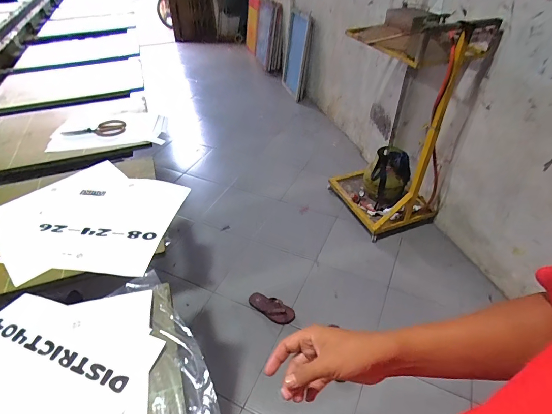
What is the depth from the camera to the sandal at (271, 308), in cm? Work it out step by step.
Opposite edges: (252, 293), (292, 322)
Real span across the view: about 24.0 cm
Span in the image = sqrt((292 - 252)^2 + (322 - 293)^2) = 49 px
Focal length: about 330 px
Distance from the camera = focal length * real span / span in the image = 330 * 24.0 / 49 = 161.6 cm
